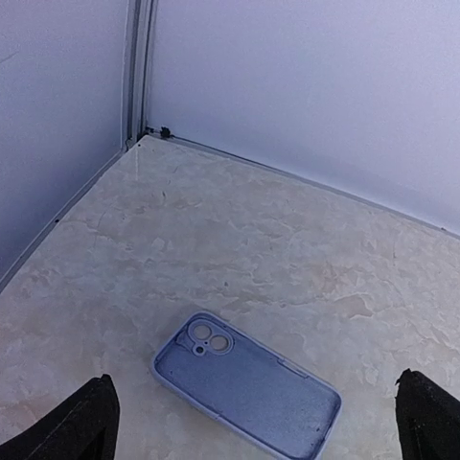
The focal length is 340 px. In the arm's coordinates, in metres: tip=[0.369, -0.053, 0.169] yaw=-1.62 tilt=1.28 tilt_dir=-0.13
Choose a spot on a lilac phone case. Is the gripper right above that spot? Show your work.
Lilac phone case: at (248, 387)
Spot straight below the gripper: below the picture
Offset right in the picture ≈ 0.036 m
Offset up in the picture ≈ 0.064 m
Picture right, in the arm's axes = (cos(yaw), sin(yaw)) = (cos(-1.62), sin(-1.62)) = (-0.049, -0.999)
Picture up, in the arm's axes = (-sin(yaw), cos(yaw)) = (0.999, -0.049)
Move = offset right · picture right + offset up · picture up = 0.036 · (-0.049, -0.999) + 0.064 · (0.999, -0.049) = (0.062, -0.039) m
New position = tip + move = (0.369, -0.053) + (0.062, -0.039) = (0.431, -0.092) m
Length of the move = √(0.062² + (-0.039)²) = 0.073 m
Lined up (within 0.02 m)? 0.073 ≥ 0.02, so no
